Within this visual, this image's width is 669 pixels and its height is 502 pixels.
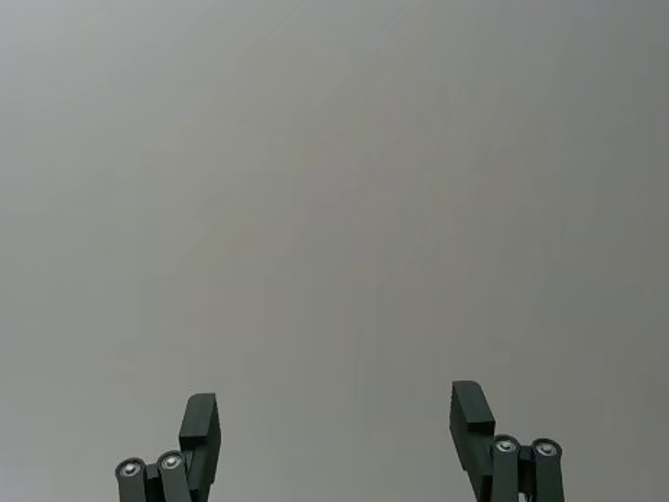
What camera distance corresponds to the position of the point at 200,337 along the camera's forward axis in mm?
400

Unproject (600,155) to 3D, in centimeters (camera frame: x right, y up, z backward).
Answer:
(12.8, 4.6, -27.5)

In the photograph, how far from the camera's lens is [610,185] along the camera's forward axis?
27.5 cm

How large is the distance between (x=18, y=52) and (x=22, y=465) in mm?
364

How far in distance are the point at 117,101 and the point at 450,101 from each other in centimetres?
23.6

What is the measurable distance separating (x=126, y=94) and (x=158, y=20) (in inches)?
2.22

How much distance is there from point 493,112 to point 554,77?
3.2 centimetres

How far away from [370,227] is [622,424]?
0.166m

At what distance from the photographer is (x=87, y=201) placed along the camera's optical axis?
0.422 meters

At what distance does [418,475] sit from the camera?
1.148 feet

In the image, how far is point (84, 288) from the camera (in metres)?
0.440

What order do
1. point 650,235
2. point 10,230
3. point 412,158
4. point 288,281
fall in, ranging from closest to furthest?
point 650,235, point 412,158, point 288,281, point 10,230

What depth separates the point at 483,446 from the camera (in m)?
0.145

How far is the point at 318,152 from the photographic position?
33.6cm

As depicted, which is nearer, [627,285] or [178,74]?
[627,285]

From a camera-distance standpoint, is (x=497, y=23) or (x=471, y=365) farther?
(x=471, y=365)

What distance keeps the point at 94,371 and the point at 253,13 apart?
0.302 m

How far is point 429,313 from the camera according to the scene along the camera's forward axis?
1.070 ft

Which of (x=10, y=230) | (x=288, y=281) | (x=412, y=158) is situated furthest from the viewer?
(x=10, y=230)

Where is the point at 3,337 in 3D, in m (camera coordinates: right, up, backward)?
(-0.294, -0.077, -0.497)

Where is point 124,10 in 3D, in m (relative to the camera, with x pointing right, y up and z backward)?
(-0.143, 0.164, -0.378)

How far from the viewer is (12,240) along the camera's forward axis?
470 mm

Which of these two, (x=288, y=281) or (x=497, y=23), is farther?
(x=288, y=281)
